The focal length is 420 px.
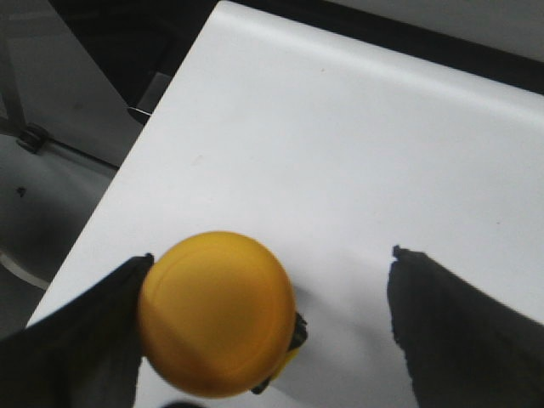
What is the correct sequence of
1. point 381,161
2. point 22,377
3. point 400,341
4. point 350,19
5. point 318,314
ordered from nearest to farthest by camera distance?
point 22,377, point 400,341, point 318,314, point 381,161, point 350,19

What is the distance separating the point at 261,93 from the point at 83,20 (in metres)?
0.224

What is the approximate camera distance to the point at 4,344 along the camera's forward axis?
0.223 ft

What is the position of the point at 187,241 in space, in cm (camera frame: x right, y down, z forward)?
(-2.2, 1.4, 10.7)

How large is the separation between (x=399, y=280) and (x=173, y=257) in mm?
61

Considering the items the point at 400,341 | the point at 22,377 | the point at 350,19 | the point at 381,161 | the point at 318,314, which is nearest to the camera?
the point at 22,377

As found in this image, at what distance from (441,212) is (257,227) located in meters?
0.079

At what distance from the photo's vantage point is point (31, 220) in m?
0.987

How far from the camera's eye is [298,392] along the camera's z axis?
0.159 m

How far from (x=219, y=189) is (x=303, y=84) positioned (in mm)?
67

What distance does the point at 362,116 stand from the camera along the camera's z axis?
197 millimetres

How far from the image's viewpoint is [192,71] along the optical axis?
0.213 m

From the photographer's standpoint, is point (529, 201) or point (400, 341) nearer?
point (400, 341)

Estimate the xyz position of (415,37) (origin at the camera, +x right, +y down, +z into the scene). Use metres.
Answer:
(0.070, -0.073, 0.207)

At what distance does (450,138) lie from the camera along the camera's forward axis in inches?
7.48

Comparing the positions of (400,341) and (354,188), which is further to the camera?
(354,188)

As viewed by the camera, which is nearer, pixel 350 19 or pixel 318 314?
pixel 318 314

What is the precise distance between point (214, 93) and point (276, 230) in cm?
7.7

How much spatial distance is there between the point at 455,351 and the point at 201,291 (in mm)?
57

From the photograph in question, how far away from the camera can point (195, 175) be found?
0.633ft

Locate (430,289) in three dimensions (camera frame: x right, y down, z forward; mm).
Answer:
(37, 24, 97)

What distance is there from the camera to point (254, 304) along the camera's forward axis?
0.321ft

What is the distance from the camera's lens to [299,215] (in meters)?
0.183
